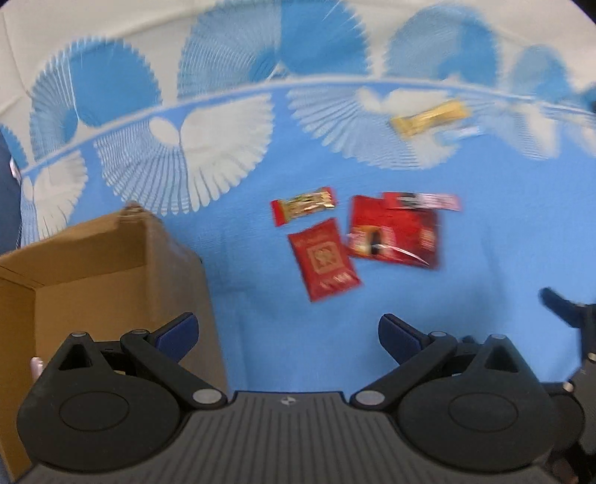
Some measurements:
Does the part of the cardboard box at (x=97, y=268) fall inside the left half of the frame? yes
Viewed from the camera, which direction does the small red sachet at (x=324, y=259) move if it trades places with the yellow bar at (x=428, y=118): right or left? right
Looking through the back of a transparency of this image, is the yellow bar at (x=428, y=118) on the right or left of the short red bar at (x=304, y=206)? left
